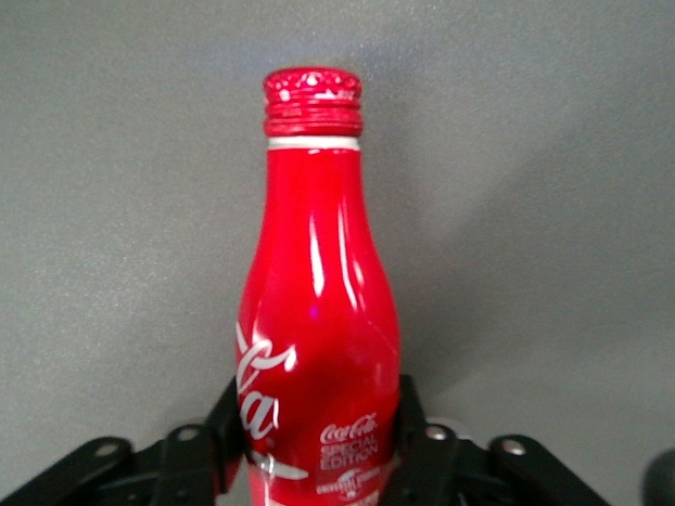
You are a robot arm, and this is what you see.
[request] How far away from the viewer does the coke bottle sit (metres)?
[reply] 0.110 m
